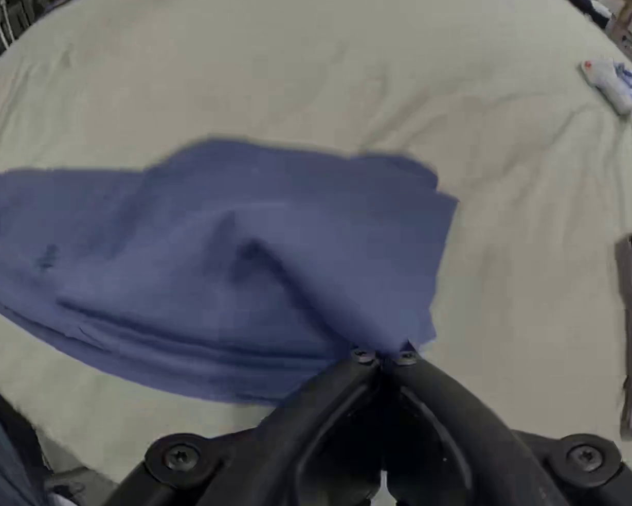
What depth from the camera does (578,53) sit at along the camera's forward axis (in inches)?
9.71

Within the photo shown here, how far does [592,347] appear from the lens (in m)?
0.122

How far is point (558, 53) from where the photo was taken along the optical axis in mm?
240

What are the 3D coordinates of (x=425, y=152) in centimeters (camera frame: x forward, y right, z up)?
(18.1, 7.3, 6.8)

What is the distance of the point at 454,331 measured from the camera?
140 millimetres

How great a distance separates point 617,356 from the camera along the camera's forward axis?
0.116 metres

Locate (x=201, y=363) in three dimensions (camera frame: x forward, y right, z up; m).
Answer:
(0.143, -0.061, -0.058)

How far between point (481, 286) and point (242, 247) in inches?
5.21

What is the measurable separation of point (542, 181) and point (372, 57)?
0.619 ft

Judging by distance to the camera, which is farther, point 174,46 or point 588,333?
point 174,46

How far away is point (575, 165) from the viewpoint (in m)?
0.168

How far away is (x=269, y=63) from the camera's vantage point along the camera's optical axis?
23.3 cm

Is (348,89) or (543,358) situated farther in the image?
(348,89)

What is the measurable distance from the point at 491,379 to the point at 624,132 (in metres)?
0.329

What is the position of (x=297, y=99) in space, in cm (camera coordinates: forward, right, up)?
(21.1, -1.9, 11.9)

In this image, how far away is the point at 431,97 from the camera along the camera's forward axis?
0.667 ft

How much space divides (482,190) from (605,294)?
12.1cm

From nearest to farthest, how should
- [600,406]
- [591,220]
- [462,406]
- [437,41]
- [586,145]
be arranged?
1. [462,406]
2. [600,406]
3. [591,220]
4. [586,145]
5. [437,41]

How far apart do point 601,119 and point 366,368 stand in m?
0.357

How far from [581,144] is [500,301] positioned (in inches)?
7.45

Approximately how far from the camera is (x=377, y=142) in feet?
0.614

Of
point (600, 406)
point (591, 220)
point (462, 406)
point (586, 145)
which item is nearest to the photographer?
point (462, 406)

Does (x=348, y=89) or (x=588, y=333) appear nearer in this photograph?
(x=588, y=333)
